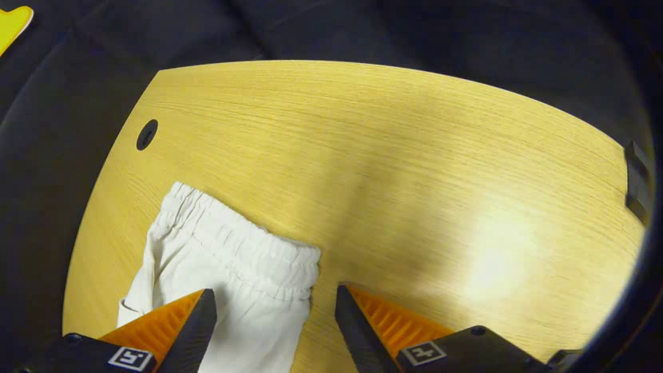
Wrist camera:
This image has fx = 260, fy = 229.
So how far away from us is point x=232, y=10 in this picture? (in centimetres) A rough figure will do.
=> The depth is 38cm.
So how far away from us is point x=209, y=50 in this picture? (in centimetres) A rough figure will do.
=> The depth is 46cm.
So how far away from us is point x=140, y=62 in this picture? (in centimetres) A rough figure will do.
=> The depth is 34cm.
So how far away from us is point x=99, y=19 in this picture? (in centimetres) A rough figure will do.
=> The depth is 20cm.
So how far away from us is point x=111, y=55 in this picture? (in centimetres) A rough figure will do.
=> The depth is 27cm.
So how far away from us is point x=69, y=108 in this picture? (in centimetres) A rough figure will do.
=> The depth is 23cm.
